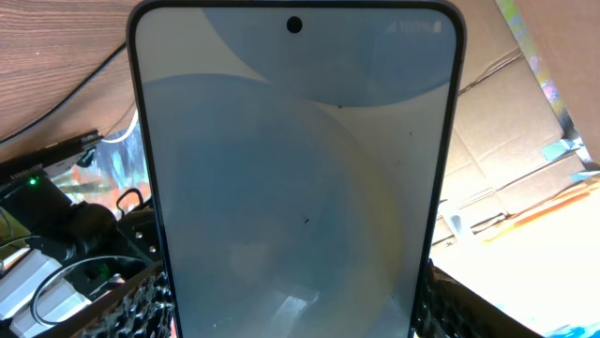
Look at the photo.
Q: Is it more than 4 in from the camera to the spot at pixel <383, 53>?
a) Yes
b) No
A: b)
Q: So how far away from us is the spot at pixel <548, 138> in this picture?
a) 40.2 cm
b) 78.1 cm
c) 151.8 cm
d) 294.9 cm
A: b)
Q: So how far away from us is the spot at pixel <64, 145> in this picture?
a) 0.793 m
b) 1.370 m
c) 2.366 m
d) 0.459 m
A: d)
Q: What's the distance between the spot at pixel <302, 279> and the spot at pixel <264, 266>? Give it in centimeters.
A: 1.1 cm.
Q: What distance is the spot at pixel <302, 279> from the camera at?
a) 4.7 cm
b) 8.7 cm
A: b)
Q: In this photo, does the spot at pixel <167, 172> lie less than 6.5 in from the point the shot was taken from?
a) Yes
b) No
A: a)
